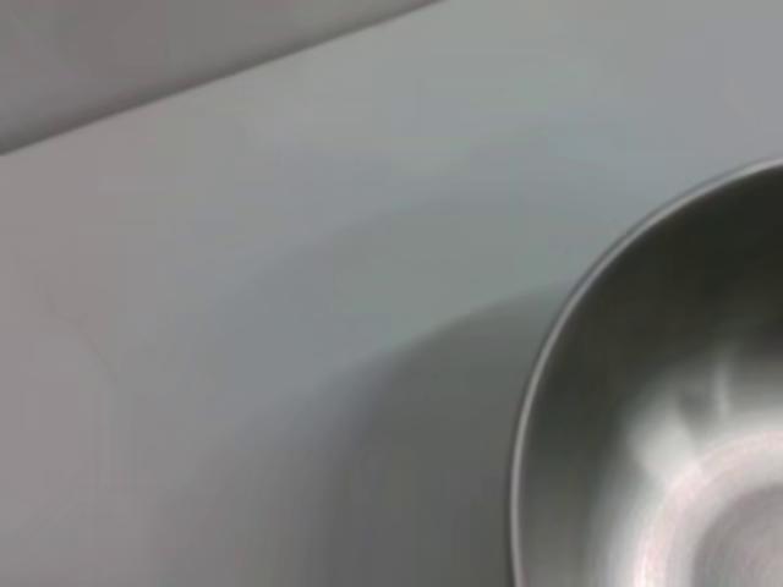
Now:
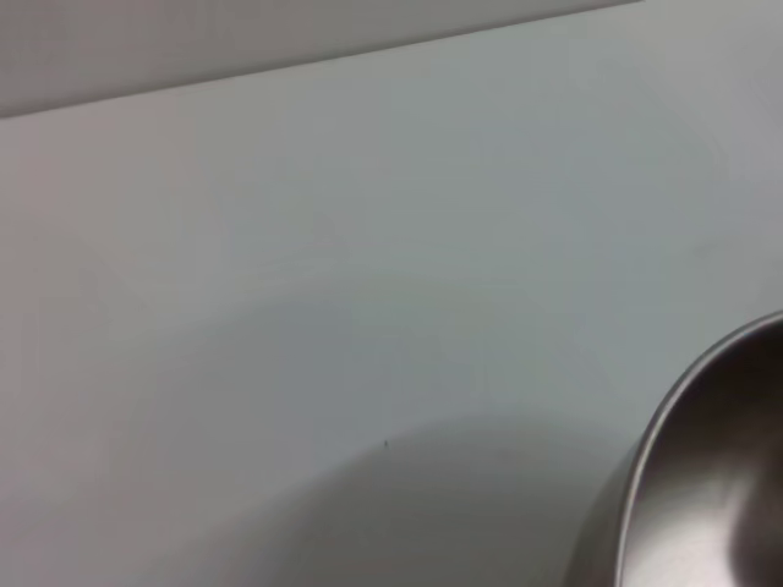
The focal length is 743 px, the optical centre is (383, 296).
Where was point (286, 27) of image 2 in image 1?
out of view
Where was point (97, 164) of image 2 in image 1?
[481, 41]
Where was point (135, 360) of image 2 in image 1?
[543, 195]
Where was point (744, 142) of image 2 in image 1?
out of view
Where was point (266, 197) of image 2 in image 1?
[635, 48]
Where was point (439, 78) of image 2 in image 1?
out of view
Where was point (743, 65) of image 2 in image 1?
out of view
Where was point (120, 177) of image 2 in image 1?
[502, 49]
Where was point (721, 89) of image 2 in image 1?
out of view
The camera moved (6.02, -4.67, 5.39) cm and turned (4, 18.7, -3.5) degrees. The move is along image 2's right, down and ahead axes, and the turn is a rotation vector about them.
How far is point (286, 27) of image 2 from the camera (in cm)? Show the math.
Match in image 1: out of view, so can't triangulate
Depth: about 39.4 cm
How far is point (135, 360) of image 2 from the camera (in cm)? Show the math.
Match in image 1: (543, 195)
Lens distortion: small
Corrected for the turn = (543, 195) rotated by (-4, -18.7, 3.5) degrees = (302, 251)
Disparity in x = 302 - 135 = 167 px
Pixels from centre = 302 - 383 = -81 px
Depth = (focal length * move right - pixels from centre * move ahead) / disparity = (743 * 6.02 - (-81) * 5.39) / 167 = (4472.86 - (-436.59)) / 167 = 4909.45 / 167 = 29.4 cm
